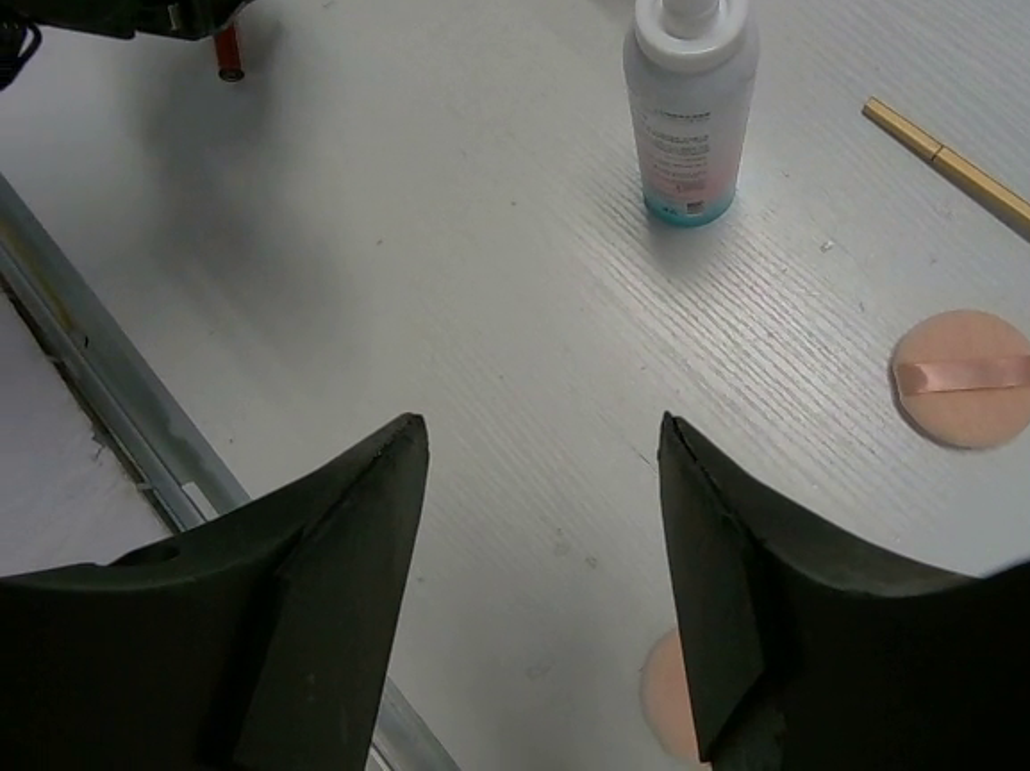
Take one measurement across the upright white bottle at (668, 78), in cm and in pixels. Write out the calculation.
Real size ≈ 4.3 cm
Opposite edges: (623, 71), (752, 91)
Size in pixels = √((752 − 623)² + (91 − 71)²) = 131 px
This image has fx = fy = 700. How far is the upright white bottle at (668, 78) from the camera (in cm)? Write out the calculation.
Distance = focal length × real size / size in pixels = 700 × 4.3 / 131 = 23.0 cm
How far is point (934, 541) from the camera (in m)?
0.30
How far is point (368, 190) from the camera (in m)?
0.36
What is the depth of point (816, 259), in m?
0.32
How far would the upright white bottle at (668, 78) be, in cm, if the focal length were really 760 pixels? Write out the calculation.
Distance = focal length × real size / size in pixels = 760 × 4.3 / 131 = 24.9 cm
